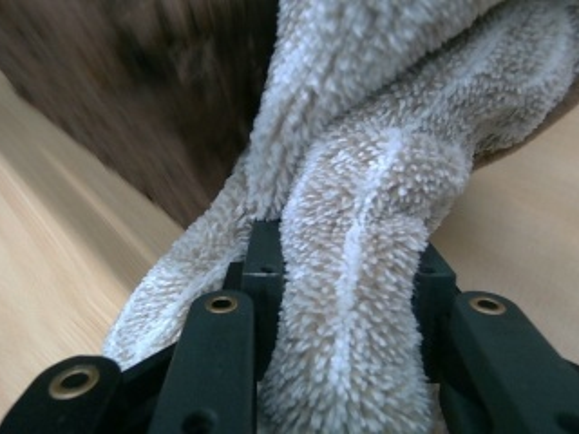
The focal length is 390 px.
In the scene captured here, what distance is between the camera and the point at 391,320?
0.068 m

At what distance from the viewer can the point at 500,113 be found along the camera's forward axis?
7.8 centimetres

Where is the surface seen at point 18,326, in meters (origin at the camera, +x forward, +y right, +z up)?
(0.193, -0.132, -0.053)

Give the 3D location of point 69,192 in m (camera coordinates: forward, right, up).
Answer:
(0.237, -0.131, 0.015)

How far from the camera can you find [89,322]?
185 millimetres

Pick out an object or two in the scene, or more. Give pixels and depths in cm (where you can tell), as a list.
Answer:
- fuzzy towel [366,181]: 7.7 cm
- fleecy cloth [366,225]: 7.5 cm
- basket [138,100]

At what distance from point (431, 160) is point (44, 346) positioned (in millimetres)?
192

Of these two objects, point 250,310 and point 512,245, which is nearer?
point 250,310

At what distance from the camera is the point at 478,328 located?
2.56 inches

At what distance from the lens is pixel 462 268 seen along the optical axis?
15.8 cm

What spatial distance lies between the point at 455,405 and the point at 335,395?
2.1cm

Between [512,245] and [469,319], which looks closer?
[469,319]

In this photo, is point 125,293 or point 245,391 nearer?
point 245,391

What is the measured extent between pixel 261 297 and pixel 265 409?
0.020 m

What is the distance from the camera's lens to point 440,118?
78mm

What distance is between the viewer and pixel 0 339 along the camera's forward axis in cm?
19.2

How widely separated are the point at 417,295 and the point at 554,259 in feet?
0.365

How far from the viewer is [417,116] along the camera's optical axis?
7.8 cm
